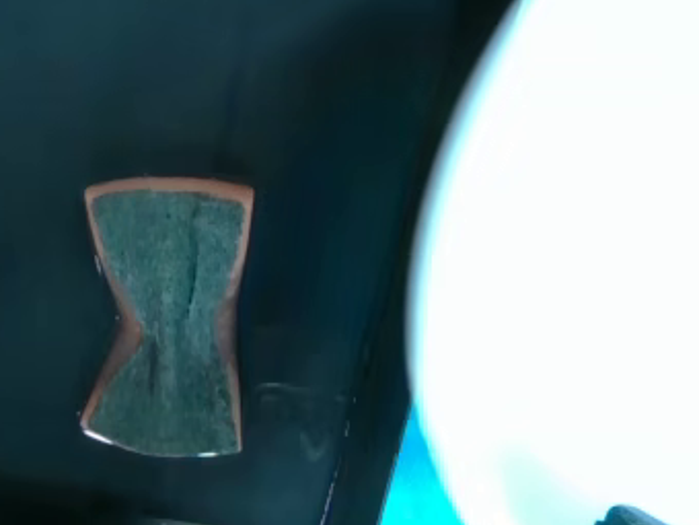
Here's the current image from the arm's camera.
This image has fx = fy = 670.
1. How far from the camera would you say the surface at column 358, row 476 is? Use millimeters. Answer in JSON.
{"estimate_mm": 243}
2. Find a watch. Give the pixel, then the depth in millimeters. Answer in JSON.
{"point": null, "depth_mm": null}
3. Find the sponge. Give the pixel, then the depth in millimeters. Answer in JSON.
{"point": [169, 318], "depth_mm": 211}
